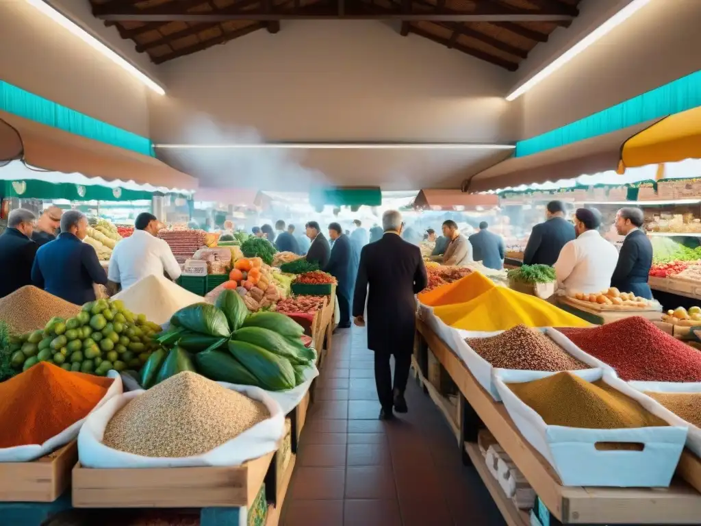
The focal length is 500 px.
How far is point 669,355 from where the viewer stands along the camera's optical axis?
227 cm

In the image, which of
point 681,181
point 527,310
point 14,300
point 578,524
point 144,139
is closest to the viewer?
point 578,524

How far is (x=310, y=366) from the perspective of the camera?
240 cm

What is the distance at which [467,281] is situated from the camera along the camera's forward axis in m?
4.25

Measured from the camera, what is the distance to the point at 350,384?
4.85 metres

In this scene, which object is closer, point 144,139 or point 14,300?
point 14,300

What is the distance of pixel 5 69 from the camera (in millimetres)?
6250

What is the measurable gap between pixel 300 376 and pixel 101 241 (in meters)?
6.18

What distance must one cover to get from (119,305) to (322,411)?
235 centimetres

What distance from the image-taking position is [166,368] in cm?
191

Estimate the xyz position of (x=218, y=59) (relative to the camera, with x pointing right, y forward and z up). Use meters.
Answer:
(-2.84, 10.81, 4.35)

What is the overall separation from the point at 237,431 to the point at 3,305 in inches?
63.6

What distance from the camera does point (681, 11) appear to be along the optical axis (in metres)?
5.82

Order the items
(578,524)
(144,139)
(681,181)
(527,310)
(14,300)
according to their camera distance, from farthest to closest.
(144,139) → (681,181) → (527,310) → (14,300) → (578,524)

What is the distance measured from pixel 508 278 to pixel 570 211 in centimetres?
576

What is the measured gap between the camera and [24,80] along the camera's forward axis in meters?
6.66

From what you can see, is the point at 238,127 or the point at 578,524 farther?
the point at 238,127

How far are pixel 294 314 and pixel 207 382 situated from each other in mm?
2026

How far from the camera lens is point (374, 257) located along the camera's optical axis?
3957 millimetres

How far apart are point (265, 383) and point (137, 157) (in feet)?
23.6

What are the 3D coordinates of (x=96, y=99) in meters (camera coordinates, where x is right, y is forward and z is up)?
(-4.33, 8.58, 2.78)

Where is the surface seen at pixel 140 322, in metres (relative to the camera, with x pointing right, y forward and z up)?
(-0.94, 2.26, -0.27)

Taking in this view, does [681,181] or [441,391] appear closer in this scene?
[441,391]
